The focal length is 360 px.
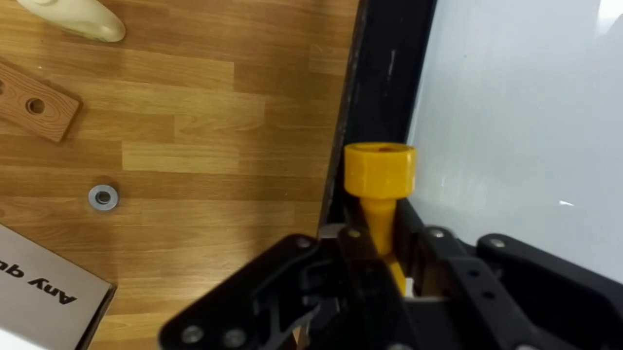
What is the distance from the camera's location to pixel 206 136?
343 millimetres

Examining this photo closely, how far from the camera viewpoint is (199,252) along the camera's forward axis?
358 millimetres

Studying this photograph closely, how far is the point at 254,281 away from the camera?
0.100 metres

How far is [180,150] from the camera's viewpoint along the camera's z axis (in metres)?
0.339

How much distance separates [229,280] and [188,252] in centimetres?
27.6

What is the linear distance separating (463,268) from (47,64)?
1.155 feet

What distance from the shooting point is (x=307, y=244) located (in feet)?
0.392

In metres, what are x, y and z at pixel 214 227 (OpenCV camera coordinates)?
(-0.097, 0.051, 0.358)

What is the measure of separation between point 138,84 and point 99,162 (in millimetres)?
78

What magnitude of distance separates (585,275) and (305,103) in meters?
0.292

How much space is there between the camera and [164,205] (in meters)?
0.342

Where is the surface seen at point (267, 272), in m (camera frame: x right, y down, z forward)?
(-0.013, 0.028, 0.104)

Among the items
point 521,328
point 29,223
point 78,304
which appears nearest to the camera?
point 521,328

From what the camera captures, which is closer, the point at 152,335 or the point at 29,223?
the point at 29,223

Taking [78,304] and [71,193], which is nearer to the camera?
[78,304]

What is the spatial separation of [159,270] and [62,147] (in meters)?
0.142

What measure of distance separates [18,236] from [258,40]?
27.6 centimetres

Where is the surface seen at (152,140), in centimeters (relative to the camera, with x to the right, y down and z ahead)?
(-14.7, -3.4, 33.0)

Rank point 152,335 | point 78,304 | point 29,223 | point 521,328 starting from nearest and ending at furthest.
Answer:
point 521,328
point 78,304
point 29,223
point 152,335

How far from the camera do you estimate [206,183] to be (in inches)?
13.75

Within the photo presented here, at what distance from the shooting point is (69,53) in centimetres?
30.3

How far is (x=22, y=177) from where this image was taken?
308mm

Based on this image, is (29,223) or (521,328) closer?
(521,328)
